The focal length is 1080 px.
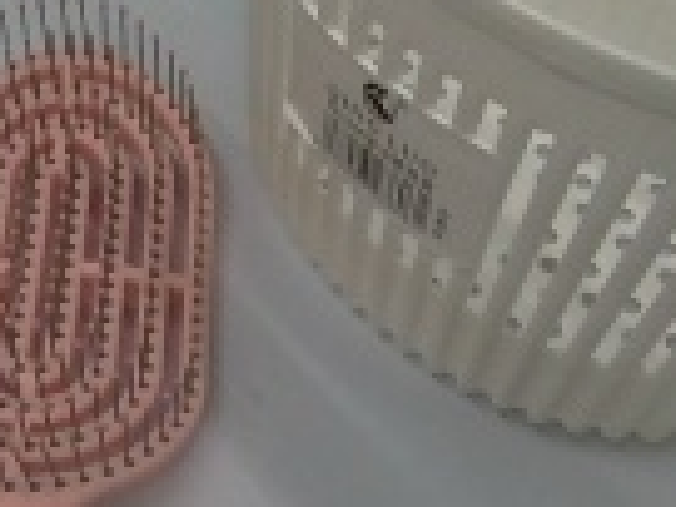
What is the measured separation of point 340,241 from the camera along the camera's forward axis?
0.234 m

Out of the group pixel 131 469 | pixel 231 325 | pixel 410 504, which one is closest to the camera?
pixel 131 469

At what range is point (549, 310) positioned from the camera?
204mm

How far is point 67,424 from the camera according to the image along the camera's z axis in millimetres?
209

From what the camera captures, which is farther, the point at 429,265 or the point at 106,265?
the point at 106,265

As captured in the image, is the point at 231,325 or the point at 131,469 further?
the point at 231,325

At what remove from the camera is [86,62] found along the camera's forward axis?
266mm

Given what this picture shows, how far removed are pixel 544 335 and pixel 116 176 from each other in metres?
0.103

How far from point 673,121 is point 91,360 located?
0.117m

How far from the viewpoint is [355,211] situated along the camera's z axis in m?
0.222

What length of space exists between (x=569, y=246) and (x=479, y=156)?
0.021 meters

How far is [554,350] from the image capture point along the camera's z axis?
21.4cm

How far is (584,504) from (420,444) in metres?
0.033

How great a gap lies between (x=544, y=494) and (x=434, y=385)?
0.031 meters

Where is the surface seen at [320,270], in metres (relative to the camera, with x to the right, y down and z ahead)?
(-0.005, 0.004, 0.254)

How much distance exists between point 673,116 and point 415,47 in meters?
0.040

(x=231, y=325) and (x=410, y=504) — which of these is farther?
(x=231, y=325)

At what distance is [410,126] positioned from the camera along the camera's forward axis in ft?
0.631

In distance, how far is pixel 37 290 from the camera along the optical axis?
23.1 cm

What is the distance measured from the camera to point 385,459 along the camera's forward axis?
0.232 metres

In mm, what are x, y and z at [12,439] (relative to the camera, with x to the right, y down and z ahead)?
(-63, 36, 204)

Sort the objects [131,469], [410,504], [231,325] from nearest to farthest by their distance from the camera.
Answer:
[131,469]
[410,504]
[231,325]

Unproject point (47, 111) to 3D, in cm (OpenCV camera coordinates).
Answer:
(-7.0, -3.5, 26.0)
